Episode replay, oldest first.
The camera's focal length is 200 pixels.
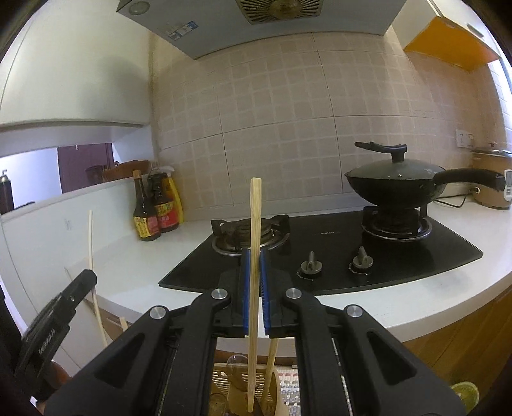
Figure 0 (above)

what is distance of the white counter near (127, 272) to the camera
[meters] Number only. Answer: 0.432
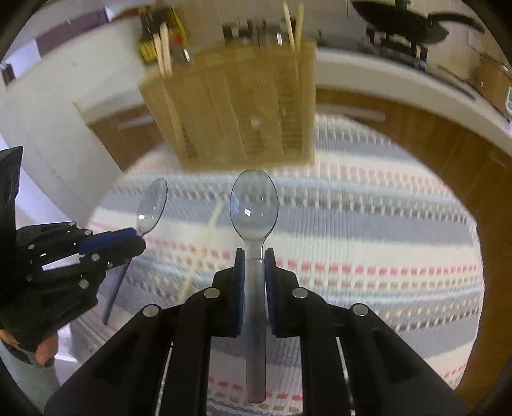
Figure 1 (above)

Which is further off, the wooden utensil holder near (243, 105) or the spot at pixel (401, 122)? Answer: spot at pixel (401, 122)
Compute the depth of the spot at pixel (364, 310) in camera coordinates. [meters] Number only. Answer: 0.064
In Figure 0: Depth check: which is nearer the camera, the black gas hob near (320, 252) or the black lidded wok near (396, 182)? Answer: black lidded wok
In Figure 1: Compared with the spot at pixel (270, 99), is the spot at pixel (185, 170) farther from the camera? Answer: yes
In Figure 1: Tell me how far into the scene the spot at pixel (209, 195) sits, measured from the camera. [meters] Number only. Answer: 0.238
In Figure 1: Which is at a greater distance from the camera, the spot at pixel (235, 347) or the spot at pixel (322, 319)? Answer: spot at pixel (235, 347)
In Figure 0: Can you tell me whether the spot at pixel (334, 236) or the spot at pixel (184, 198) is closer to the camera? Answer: spot at pixel (334, 236)
